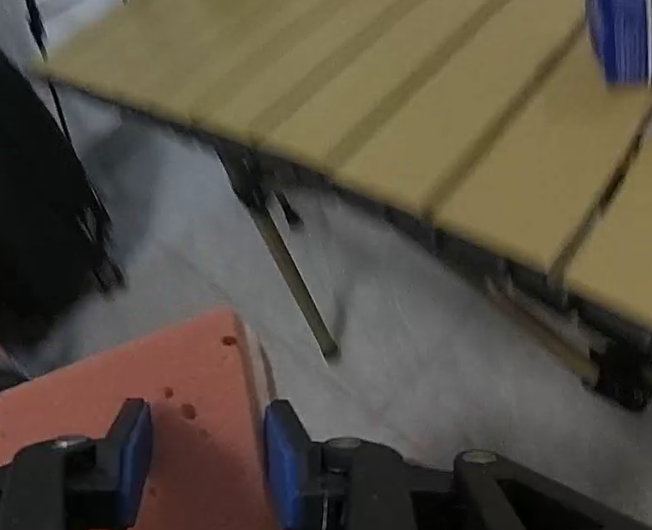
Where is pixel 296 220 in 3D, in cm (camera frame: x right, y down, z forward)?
(-4.8, -7.4, 104.2)

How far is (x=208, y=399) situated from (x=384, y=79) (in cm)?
21.5

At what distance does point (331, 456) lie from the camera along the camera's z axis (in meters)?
0.106

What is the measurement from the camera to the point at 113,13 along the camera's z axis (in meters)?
0.582

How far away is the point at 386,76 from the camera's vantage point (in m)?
0.306

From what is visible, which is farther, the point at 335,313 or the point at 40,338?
the point at 40,338

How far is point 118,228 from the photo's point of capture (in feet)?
4.032

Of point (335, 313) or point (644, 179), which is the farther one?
point (335, 313)

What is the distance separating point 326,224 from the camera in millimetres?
1020

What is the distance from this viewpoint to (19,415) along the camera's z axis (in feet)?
0.509

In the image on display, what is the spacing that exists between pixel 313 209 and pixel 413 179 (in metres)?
0.809

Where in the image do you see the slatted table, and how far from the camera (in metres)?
[414, 67], 0.304 metres

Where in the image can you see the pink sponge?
(160,459)

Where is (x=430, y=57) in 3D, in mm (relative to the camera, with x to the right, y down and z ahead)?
(57, -106, 305)

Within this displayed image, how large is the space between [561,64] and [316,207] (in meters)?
0.798

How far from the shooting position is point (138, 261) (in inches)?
44.39

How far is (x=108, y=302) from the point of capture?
1.077m

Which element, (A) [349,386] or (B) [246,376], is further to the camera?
(A) [349,386]

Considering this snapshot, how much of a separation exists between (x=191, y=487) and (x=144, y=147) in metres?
1.404
